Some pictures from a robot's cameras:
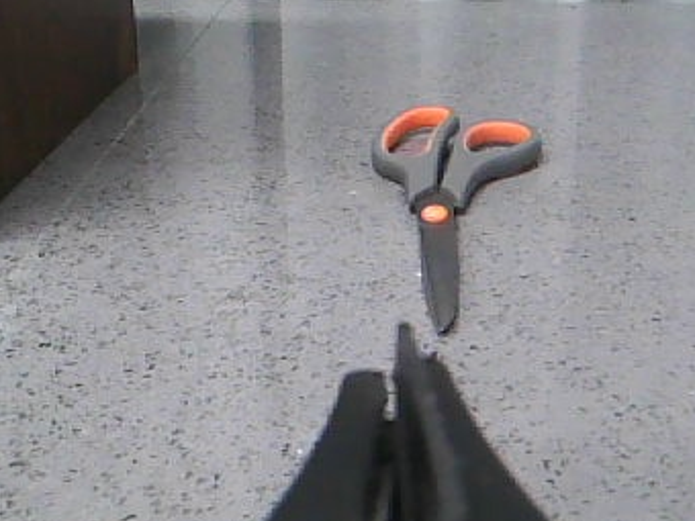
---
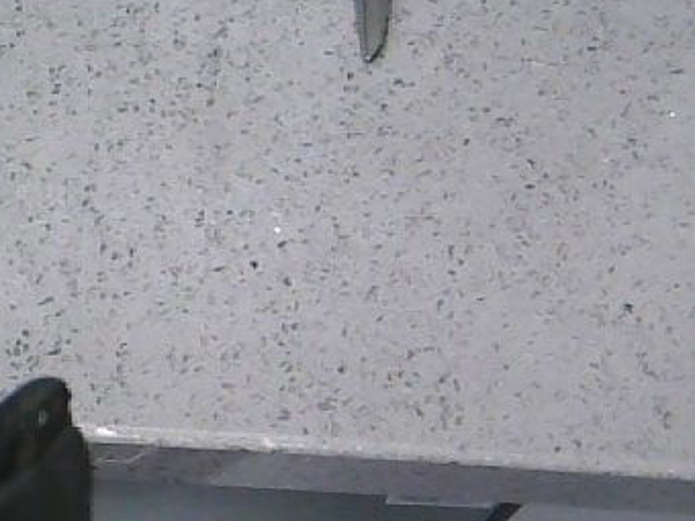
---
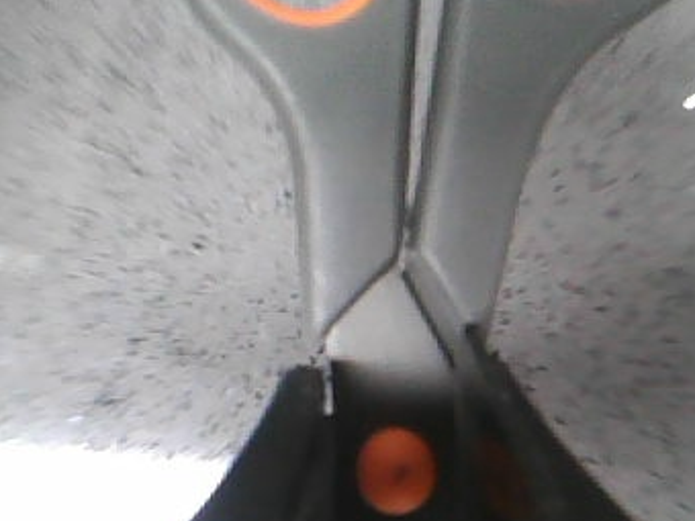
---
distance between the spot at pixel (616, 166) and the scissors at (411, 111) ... 17.1 cm
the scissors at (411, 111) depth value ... 11.1 cm
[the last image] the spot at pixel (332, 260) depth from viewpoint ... 11.3 cm
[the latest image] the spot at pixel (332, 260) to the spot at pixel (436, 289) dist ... 1.2 cm
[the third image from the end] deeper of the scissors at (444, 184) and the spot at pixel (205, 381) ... The scissors at (444, 184)
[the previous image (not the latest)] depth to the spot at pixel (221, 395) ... 25.7 cm
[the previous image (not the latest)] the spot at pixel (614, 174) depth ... 29.7 cm
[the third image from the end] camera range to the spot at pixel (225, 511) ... 25.8 cm
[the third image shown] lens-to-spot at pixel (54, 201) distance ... 26.8 cm
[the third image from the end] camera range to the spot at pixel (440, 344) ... 32.6 cm
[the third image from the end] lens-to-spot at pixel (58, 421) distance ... 29.2 cm
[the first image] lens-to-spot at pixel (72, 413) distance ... 29.5 cm
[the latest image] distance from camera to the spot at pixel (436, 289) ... 11.4 cm
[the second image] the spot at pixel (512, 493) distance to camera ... 27.0 cm
